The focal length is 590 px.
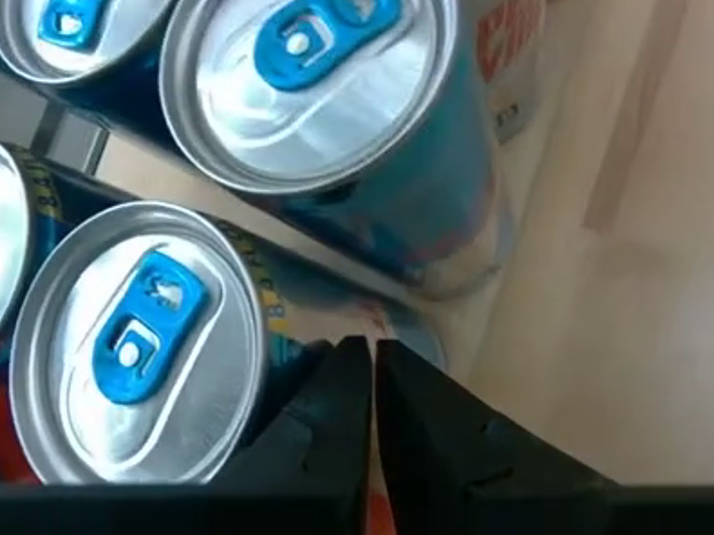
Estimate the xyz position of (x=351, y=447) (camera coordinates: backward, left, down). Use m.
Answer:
(-0.065, 0.001, 0.020)

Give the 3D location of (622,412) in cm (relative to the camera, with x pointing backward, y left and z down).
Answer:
(-23.4, -10.3, 5.6)

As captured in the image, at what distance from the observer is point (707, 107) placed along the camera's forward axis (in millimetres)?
241

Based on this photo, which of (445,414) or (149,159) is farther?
(149,159)

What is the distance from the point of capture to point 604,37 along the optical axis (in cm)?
25.8

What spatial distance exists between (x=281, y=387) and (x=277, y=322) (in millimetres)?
10

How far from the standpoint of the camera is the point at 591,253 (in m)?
0.247

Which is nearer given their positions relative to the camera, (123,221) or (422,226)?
(123,221)

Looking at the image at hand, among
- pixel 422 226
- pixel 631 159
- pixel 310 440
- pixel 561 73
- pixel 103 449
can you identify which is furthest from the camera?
pixel 631 159

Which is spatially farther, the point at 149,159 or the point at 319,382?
the point at 149,159

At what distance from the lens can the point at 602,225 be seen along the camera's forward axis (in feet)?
0.810

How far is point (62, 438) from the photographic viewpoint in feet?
0.310

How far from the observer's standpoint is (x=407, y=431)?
0.080 m

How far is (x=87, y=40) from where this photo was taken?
10.8 centimetres

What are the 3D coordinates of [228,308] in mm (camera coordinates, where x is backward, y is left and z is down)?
(-90, 20, 6)

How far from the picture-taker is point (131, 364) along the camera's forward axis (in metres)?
0.091

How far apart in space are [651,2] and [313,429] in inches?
10.31

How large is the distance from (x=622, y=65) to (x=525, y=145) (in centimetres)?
7.8

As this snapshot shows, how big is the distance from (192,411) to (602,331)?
0.196 meters

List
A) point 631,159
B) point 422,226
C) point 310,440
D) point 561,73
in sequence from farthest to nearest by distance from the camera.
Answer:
point 631,159 → point 561,73 → point 422,226 → point 310,440

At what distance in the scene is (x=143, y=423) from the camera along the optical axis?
0.090 m

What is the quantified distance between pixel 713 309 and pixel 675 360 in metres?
0.024
